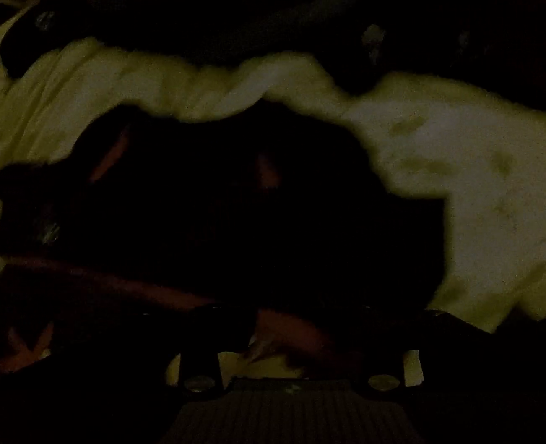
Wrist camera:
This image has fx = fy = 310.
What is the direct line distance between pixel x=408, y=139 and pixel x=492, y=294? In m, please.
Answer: 0.149 meters
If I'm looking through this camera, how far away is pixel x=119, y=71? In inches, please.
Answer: 14.5 inches
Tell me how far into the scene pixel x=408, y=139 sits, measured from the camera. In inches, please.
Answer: 9.8 inches
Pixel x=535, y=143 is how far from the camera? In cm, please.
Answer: 22.9 centimeters
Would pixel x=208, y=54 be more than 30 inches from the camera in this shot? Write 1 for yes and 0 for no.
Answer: 0
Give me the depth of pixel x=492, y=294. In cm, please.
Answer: 19.4 centimeters
